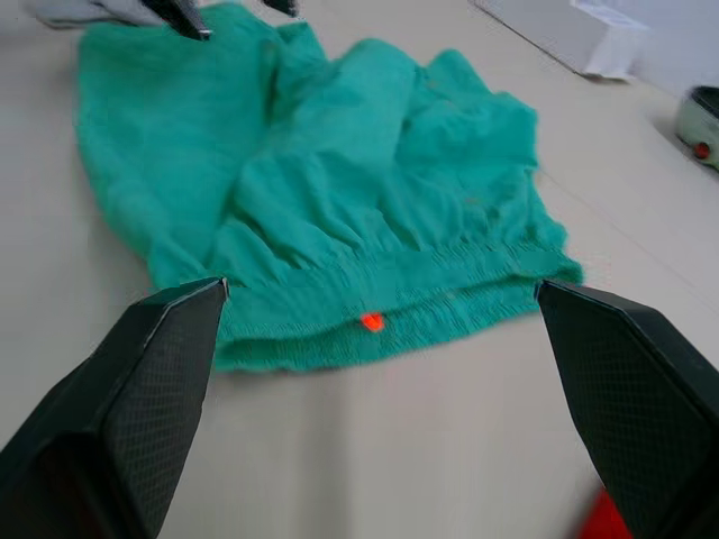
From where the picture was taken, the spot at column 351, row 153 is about 0.223 meters away.
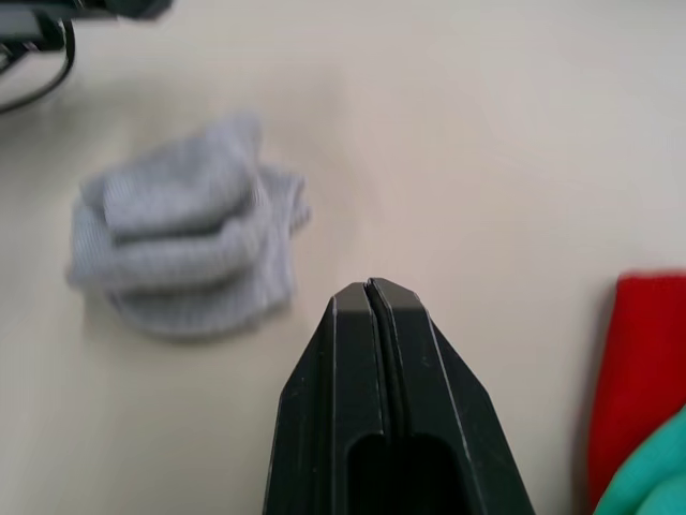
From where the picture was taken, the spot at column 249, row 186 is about 0.172 meters away.
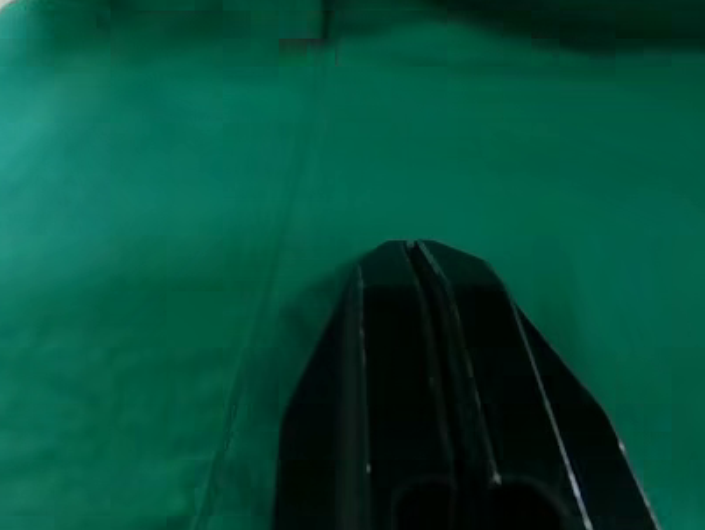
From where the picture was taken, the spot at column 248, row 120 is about 0.116 meters away.
